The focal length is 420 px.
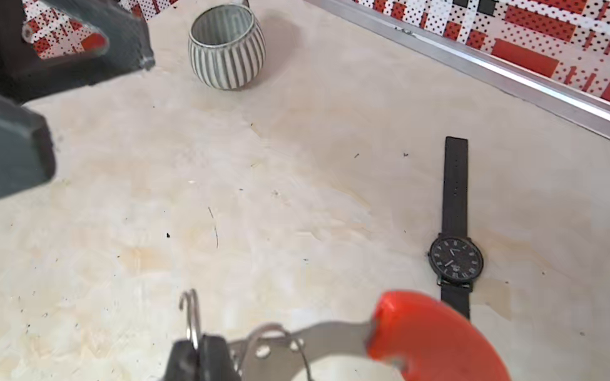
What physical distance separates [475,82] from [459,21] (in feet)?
0.344

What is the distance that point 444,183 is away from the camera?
0.464 metres

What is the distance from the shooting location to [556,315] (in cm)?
39.8

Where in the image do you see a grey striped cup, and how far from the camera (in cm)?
(226, 47), 48.5 cm

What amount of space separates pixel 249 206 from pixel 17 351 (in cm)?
27.2

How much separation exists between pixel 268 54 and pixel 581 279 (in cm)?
39.9

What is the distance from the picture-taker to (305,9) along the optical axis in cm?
63.9

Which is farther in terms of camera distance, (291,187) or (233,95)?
(233,95)

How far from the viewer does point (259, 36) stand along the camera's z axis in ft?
1.713

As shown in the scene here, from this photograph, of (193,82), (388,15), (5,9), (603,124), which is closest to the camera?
(5,9)

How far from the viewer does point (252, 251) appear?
0.432m

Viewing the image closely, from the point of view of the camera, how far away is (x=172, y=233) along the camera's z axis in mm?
445

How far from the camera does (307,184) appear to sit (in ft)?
1.546

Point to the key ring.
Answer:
[448,378]

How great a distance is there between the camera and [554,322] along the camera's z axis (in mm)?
396

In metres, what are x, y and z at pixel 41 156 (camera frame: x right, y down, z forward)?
(-0.061, -0.007, 0.087)

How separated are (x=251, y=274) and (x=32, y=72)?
1.003 ft

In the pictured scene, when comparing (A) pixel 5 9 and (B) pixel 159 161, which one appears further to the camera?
(B) pixel 159 161

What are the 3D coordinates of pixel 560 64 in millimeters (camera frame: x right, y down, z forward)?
(273, -136, 545)
